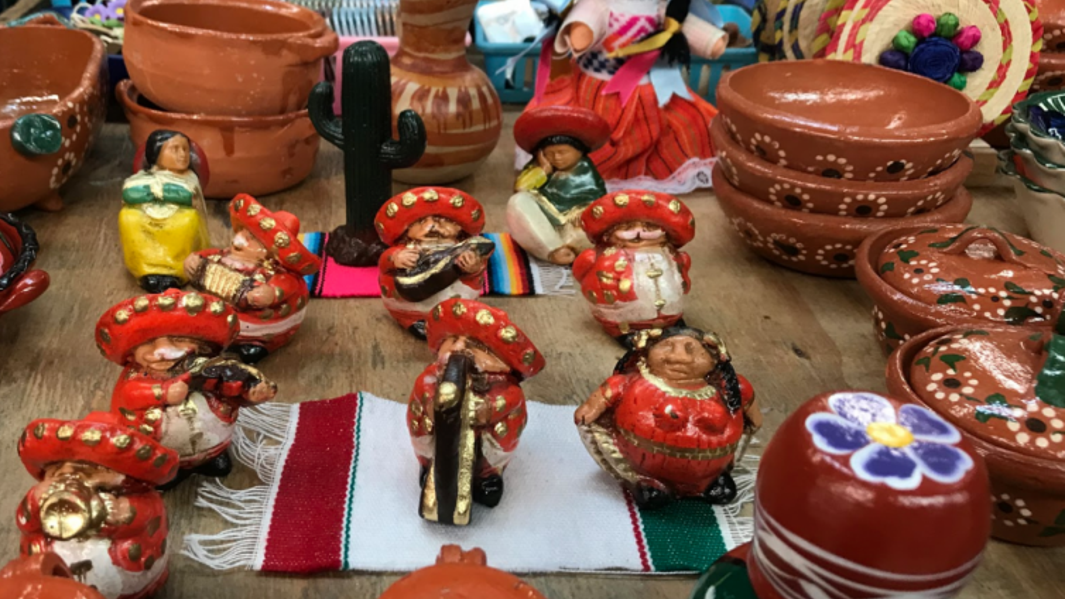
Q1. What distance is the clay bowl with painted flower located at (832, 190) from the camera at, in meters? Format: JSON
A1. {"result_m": 0.659}

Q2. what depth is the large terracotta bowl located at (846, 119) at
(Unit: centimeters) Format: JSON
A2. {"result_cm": 70.8}

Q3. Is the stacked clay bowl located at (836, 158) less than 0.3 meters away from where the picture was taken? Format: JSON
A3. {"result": false}

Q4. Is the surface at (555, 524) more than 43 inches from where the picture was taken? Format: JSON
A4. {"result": false}

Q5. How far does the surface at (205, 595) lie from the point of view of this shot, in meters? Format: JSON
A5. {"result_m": 0.522}

